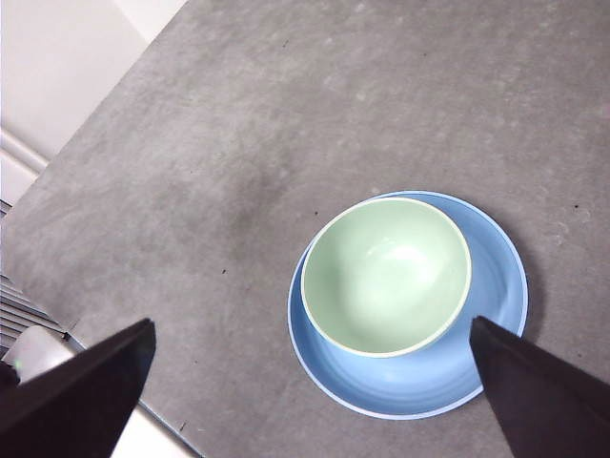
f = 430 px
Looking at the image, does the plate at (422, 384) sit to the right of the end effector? yes
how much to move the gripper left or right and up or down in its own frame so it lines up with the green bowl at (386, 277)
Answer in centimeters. right: 6.7 and down: 11.2
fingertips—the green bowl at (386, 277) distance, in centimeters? 27.8
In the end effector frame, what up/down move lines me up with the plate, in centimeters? down: 16.1
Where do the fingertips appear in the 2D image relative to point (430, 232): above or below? below
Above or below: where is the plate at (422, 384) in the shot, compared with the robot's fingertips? below
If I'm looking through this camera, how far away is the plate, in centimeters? 33.3
